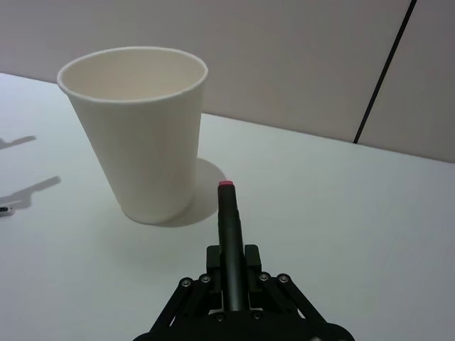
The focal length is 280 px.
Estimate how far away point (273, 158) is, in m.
0.32
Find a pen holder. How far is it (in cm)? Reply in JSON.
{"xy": [138, 142], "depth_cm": 17.8}
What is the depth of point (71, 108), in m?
0.37
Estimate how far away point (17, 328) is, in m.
0.20
